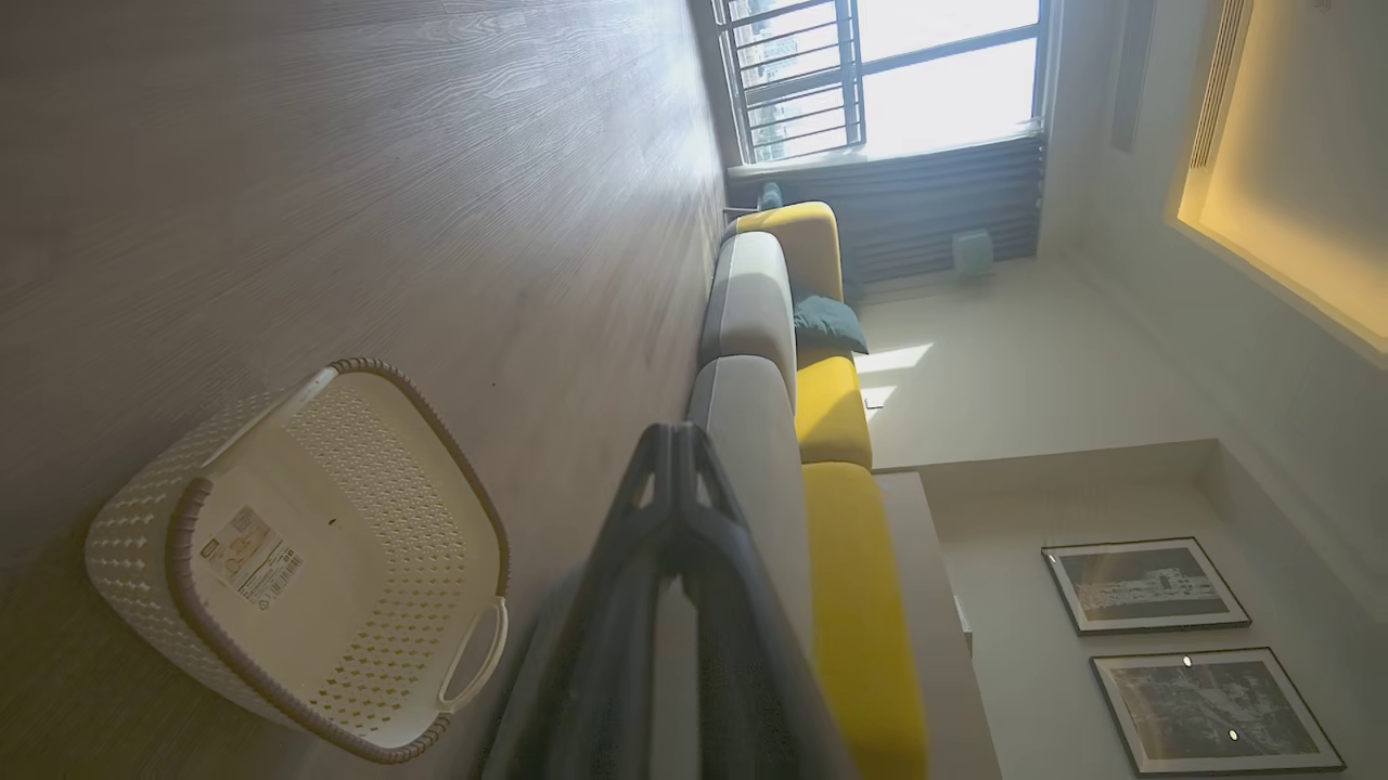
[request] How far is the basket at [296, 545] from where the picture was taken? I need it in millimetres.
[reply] 478 mm
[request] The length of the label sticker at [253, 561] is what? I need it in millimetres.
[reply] 77 mm
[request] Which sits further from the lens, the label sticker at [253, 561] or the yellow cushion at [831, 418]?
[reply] The yellow cushion
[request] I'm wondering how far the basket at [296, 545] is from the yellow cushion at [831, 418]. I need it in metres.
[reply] 2.058 m
